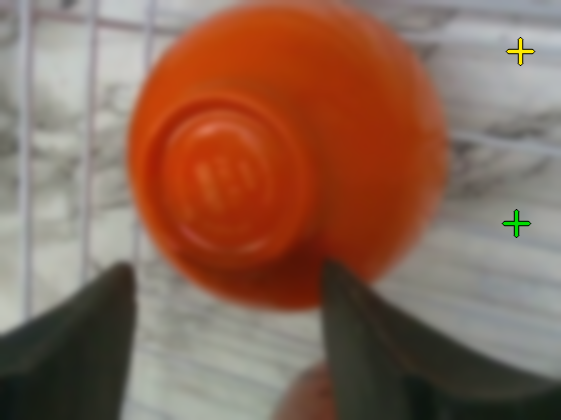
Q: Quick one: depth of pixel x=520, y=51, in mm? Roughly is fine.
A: 194 millimeters
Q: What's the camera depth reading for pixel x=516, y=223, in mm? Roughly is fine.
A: 208 millimeters
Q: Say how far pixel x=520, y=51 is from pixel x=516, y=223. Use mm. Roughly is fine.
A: 62 millimeters
